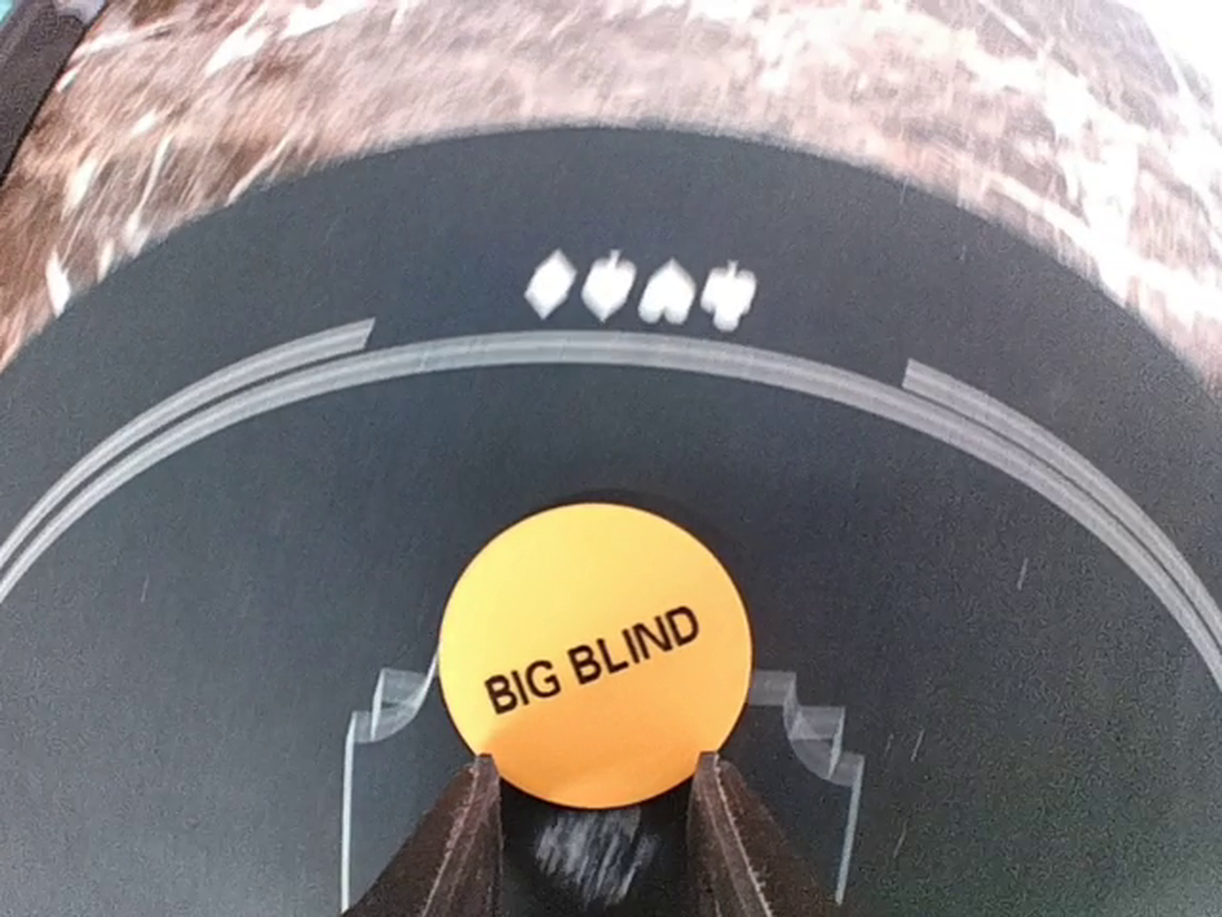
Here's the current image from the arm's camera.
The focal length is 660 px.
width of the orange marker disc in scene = 4.8 centimeters
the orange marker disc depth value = 9.5 centimeters
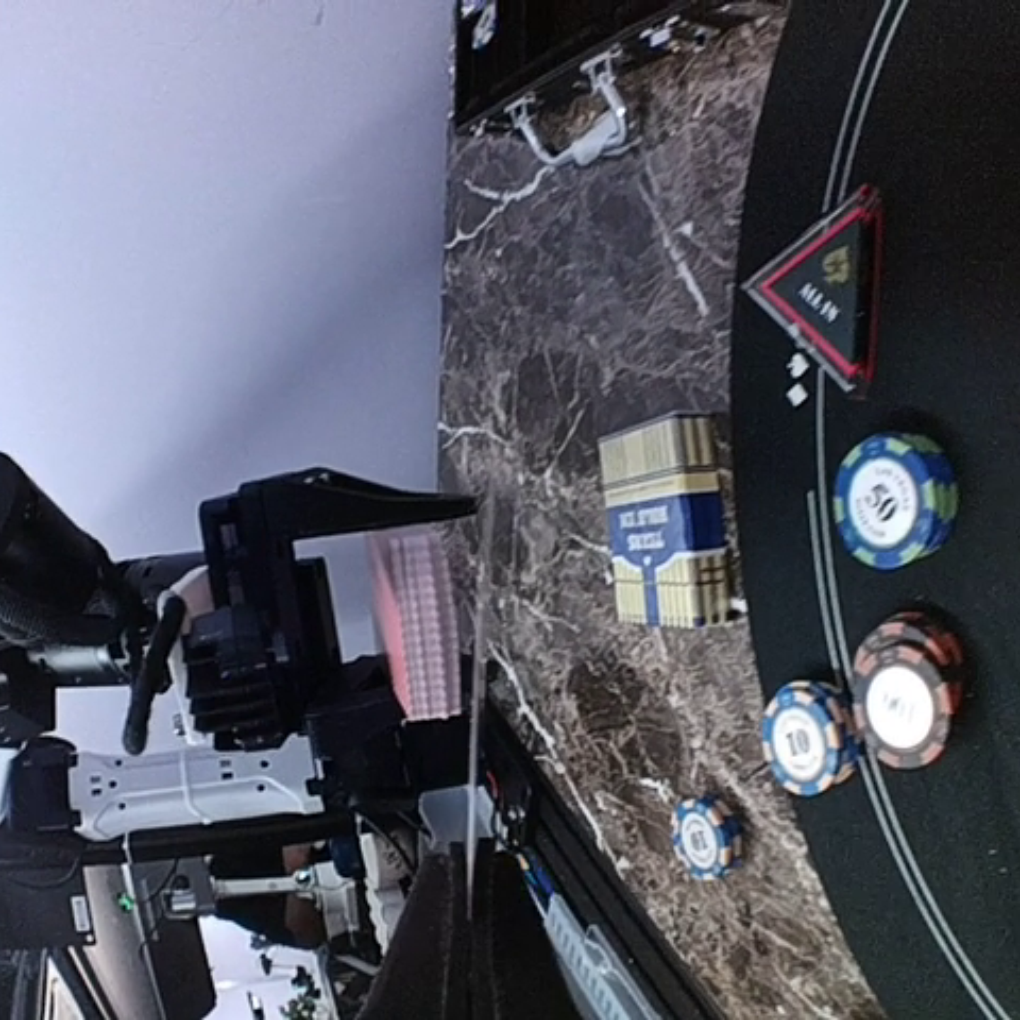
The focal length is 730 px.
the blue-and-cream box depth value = 30.4 centimeters
